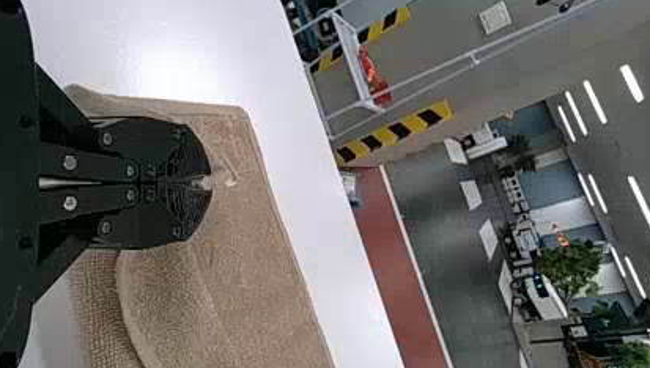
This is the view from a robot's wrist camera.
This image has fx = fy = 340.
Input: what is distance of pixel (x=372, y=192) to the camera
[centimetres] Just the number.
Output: 272.1
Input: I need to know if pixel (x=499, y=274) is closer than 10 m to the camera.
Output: Yes
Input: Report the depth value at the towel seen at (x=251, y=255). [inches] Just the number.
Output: 11.5
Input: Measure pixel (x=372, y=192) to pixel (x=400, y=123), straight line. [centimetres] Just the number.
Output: 84.9
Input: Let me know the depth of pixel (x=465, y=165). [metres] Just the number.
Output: 7.353
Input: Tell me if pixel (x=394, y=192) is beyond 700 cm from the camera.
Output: No
